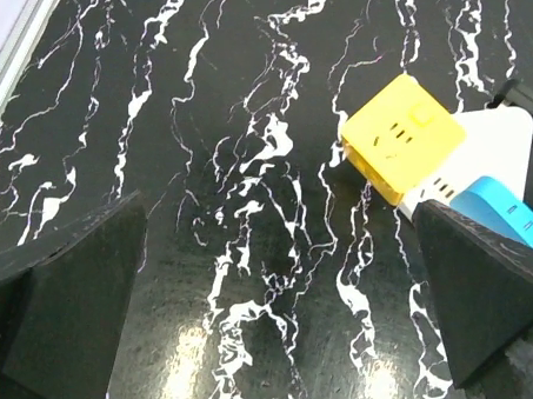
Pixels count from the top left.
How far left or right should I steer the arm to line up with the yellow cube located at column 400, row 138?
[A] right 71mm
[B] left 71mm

[A]

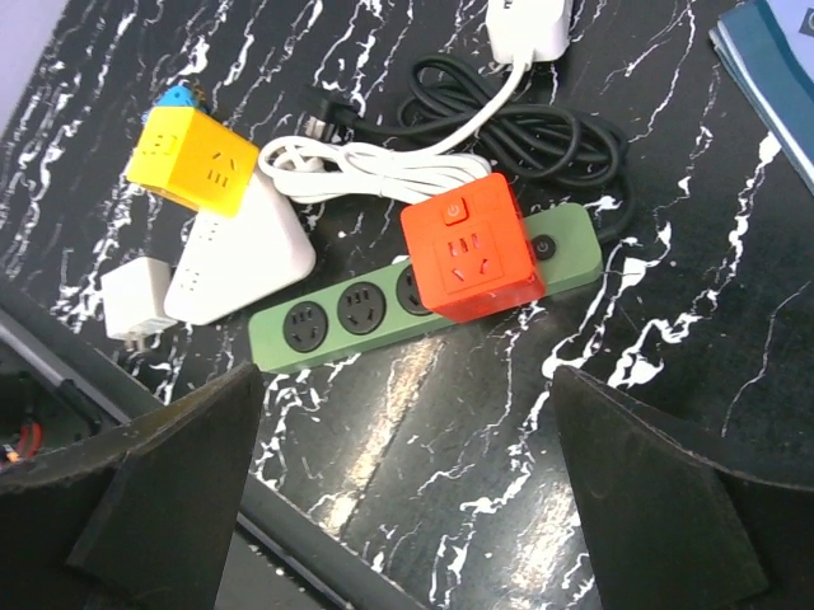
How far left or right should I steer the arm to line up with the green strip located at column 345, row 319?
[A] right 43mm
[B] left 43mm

[B]

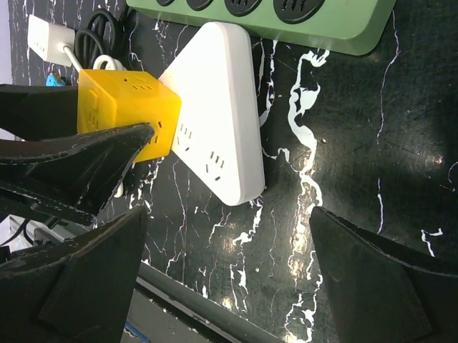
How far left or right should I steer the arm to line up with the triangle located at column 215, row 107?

left 10mm

